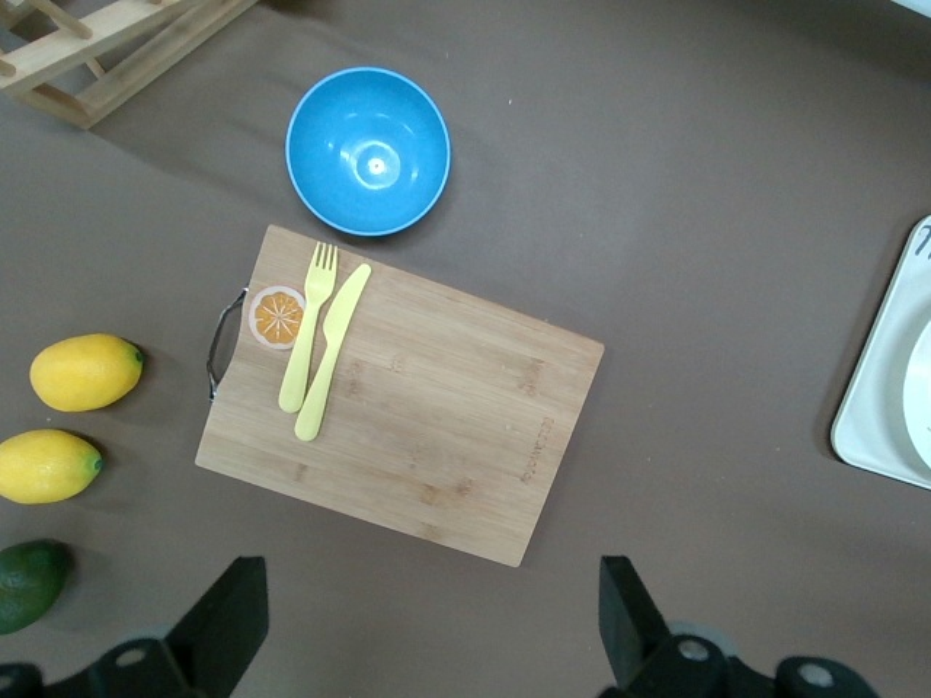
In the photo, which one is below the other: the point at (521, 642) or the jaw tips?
In the photo, the point at (521, 642) is below the jaw tips.

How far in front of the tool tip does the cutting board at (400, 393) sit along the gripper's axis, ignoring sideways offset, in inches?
14.5 in more.

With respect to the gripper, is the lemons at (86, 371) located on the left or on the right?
Left, as far as I can tell.

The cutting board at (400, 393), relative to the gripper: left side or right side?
The cutting board at (400, 393)? left.

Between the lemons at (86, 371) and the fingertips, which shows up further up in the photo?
The lemons at (86, 371) is further up in the photo.

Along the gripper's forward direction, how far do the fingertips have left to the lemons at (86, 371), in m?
0.316 m ahead.

